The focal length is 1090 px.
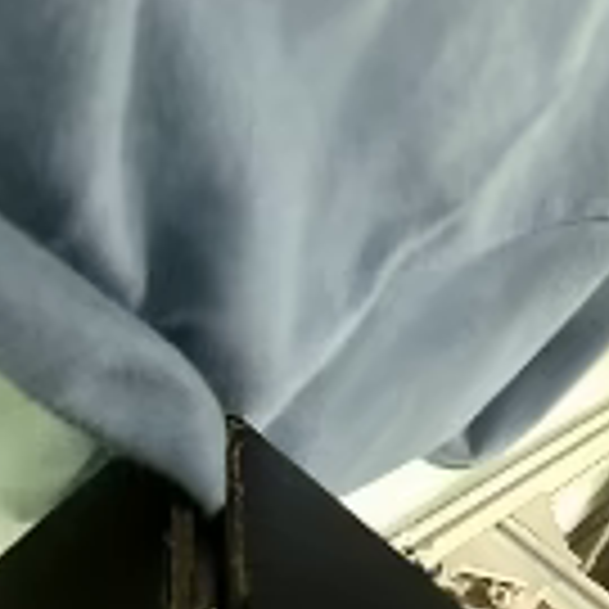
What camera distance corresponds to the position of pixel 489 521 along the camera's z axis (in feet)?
1.344

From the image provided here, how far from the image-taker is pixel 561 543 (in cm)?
41.4

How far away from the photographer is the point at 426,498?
0.375 meters

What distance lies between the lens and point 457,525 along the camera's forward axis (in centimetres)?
40.3

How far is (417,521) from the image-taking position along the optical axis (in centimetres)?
38.4

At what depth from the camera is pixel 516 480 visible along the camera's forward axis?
0.437 m

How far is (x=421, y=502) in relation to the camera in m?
0.376

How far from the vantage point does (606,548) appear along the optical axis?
2.043 ft
